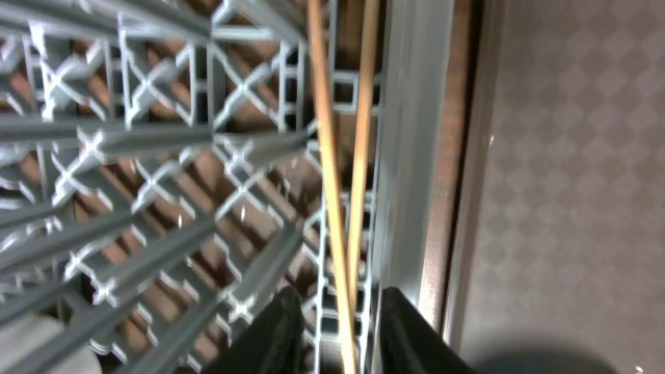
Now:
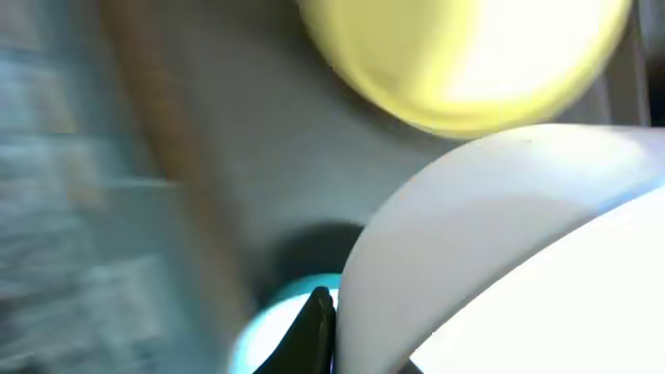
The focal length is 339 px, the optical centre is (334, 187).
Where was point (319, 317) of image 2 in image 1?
on the gripper
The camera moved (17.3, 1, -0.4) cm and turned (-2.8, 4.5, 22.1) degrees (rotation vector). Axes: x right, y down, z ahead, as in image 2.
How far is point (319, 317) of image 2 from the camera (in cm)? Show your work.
Same point in image 1: it moves with the camera, so can't triangulate
Depth ~ 7.5 cm
